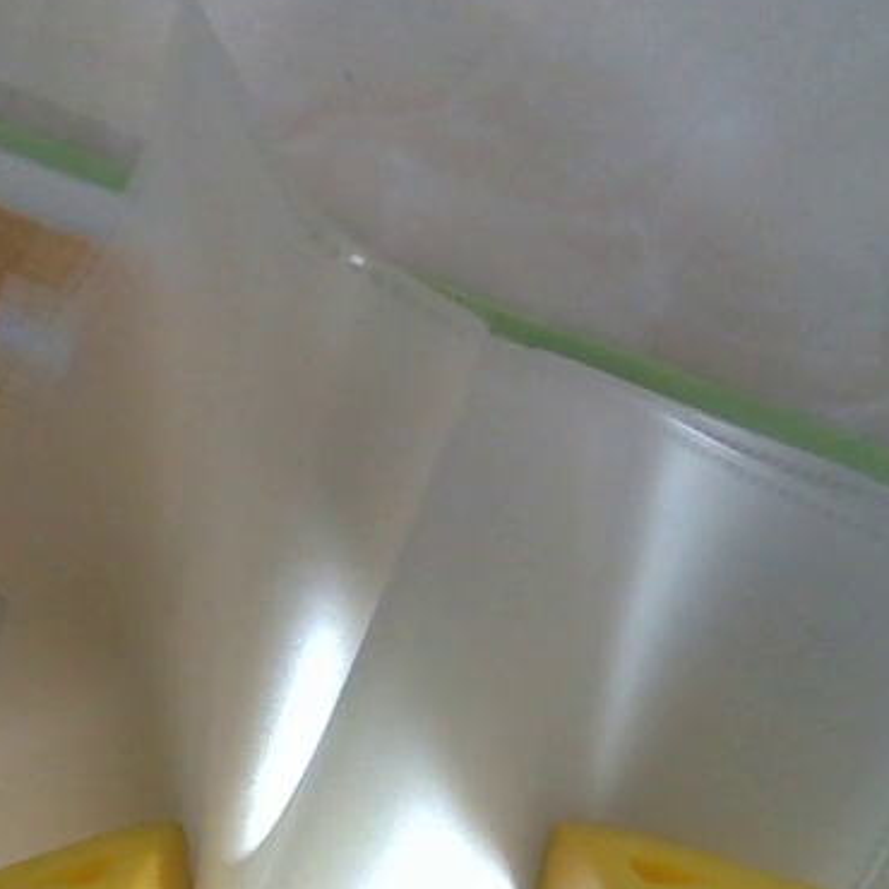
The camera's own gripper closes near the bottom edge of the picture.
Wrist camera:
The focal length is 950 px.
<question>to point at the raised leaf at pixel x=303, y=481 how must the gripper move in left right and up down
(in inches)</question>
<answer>Left by 0.3 inches, then up by 1.5 inches.</answer>
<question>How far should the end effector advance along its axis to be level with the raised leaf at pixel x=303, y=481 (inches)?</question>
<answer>0.4 inches.</answer>
